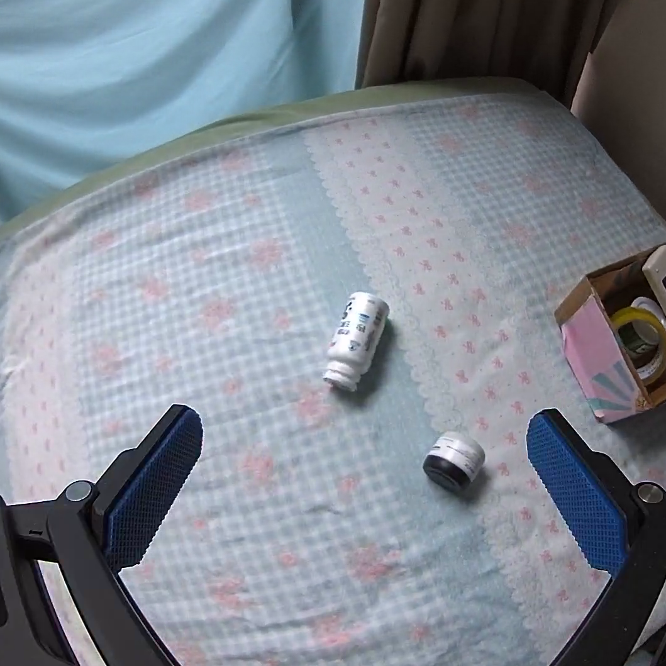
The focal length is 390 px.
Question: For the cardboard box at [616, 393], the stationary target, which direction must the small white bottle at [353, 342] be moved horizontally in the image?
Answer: right

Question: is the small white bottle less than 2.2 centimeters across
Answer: no

